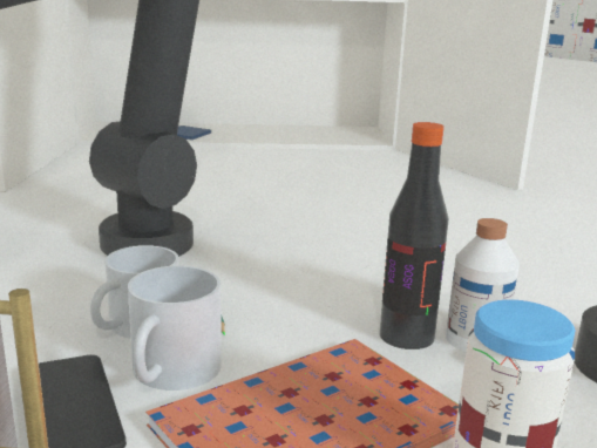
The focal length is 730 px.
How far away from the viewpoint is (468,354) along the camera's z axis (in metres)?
0.511

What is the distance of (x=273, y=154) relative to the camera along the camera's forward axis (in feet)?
4.913

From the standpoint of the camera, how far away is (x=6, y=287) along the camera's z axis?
867 mm

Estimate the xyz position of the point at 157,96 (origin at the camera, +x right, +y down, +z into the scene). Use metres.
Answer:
(-0.176, -0.159, 0.917)

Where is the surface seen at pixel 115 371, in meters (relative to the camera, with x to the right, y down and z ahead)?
(-0.177, 0.143, 0.701)

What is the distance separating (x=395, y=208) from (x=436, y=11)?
78.9 cm

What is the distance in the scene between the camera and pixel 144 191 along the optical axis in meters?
0.912

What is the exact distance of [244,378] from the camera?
2.200 feet

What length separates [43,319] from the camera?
79.5cm

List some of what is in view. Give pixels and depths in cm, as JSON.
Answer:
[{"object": "bottle", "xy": [415, 246], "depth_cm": 72.0}, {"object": "phone", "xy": [79, 411], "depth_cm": 62.4}, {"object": "jar", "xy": [510, 407], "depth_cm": 48.8}]

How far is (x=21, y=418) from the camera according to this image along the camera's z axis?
62.5cm

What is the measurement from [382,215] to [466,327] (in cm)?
43.1

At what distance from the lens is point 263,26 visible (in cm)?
163.4

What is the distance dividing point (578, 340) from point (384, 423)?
252 millimetres
